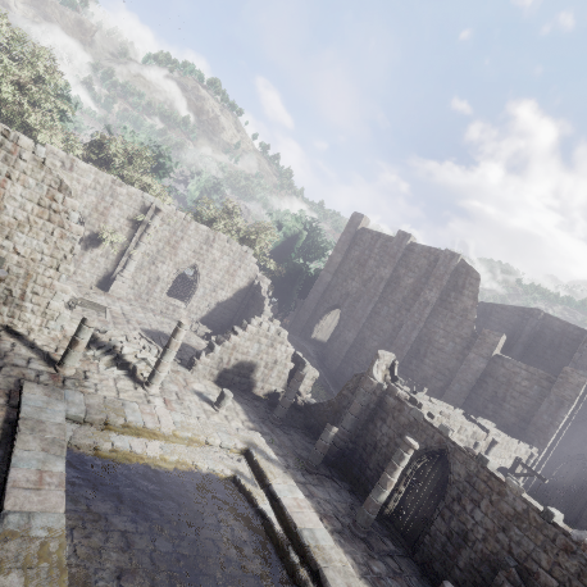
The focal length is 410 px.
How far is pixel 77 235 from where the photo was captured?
53.3 ft

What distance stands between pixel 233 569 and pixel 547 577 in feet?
31.6

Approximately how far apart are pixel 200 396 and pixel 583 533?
14.8 meters

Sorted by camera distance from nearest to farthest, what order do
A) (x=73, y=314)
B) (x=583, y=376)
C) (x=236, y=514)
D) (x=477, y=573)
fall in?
(x=236, y=514), (x=477, y=573), (x=73, y=314), (x=583, y=376)

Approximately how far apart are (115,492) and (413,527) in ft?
38.5

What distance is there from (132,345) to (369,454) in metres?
12.0

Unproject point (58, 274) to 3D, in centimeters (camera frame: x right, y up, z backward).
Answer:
(-963, 77, -1643)

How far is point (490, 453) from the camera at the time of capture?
22112mm

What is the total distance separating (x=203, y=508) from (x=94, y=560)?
3.94 metres

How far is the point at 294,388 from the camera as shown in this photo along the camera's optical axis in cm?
2085

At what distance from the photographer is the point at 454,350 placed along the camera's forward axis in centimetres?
2947

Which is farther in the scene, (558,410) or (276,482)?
(558,410)

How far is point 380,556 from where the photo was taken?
48.9 feet

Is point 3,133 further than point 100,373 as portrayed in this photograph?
No

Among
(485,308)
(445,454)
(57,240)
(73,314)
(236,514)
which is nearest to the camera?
(236,514)

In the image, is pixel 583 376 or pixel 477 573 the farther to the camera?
pixel 583 376

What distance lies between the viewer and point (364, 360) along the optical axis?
33109mm

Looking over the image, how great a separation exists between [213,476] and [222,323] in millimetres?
17548

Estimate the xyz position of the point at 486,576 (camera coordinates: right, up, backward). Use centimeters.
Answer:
(643, -944, -1426)

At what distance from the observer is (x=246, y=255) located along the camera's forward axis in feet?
102

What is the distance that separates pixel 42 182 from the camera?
15.1m

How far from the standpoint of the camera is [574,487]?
31.9 m

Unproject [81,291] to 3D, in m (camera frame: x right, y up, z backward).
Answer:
(-12.75, 0.13, -24.20)
